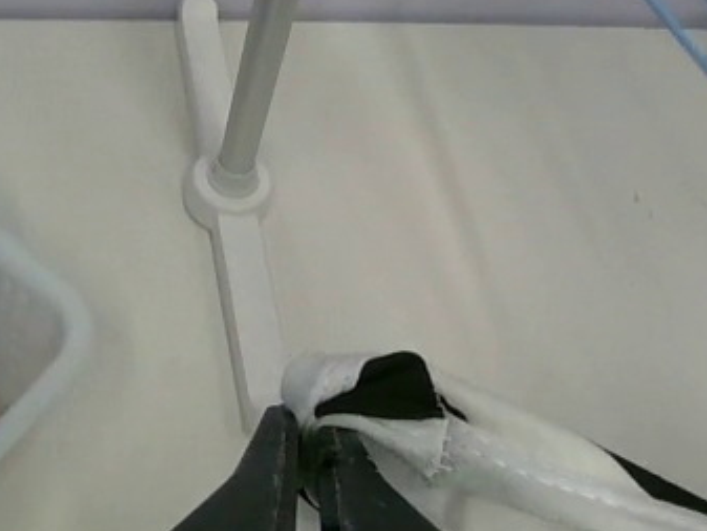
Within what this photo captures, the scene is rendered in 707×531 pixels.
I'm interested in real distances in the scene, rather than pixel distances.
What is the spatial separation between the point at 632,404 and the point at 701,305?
4.90 inches

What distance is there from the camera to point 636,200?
2.312ft

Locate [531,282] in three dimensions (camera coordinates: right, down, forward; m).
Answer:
(0.135, 0.013, 0.626)

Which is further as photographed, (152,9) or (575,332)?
(152,9)

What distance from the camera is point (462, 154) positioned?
683mm

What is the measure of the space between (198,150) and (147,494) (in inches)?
10.18

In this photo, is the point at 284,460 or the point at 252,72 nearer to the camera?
the point at 284,460

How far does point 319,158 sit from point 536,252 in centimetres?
18.3

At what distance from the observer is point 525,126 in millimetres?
720

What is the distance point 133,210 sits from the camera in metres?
0.572

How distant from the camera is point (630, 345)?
2.026ft

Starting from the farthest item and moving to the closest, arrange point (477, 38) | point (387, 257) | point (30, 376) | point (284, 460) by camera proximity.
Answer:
point (477, 38) > point (387, 257) > point (30, 376) > point (284, 460)

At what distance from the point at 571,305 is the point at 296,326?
21.6cm

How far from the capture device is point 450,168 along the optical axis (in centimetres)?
67.0

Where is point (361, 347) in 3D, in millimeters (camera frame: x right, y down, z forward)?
(6, 56, 556)

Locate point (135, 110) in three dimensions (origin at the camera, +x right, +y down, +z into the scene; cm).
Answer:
(-16.5, -11.6, 62.2)

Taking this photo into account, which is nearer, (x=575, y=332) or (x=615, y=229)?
(x=575, y=332)

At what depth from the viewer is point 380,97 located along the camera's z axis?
695mm

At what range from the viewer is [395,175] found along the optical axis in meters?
0.651

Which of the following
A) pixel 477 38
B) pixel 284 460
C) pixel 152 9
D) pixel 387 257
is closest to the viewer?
pixel 284 460

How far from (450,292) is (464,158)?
0.441 feet

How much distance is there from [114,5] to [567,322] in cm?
43.1

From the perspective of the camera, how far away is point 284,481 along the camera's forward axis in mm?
112
